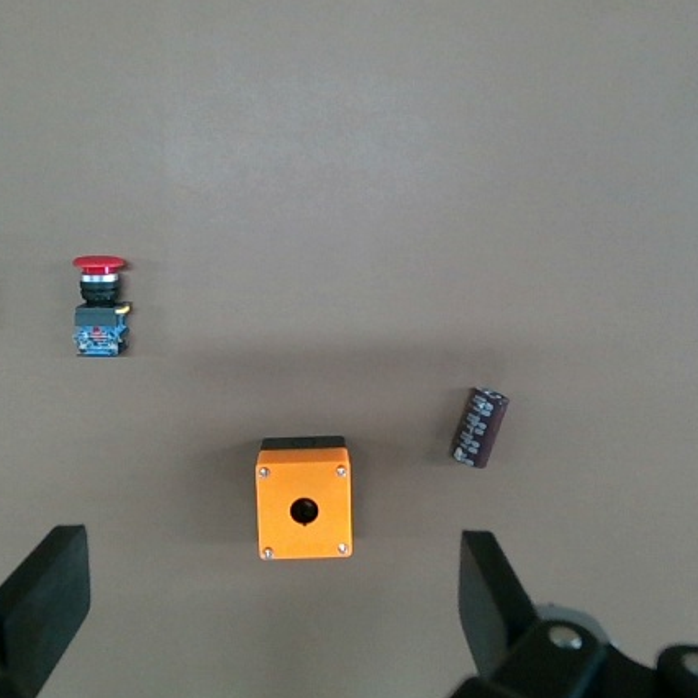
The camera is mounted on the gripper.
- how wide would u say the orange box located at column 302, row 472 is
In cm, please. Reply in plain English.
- Measured across, the orange box located at column 302, row 472 comes to 7.0 cm.
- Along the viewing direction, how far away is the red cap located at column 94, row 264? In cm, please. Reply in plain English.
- Looking through the camera, the red cap located at column 94, row 264 is about 48.9 cm away.
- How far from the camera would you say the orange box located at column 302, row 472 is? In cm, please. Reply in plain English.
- Measured from the camera, the orange box located at column 302, row 472 is 48.4 cm away.
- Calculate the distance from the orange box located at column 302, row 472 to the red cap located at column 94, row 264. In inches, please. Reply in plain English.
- A string stretched from the orange box located at column 302, row 472 to the red cap located at column 94, row 264 would measure 8.9 in.
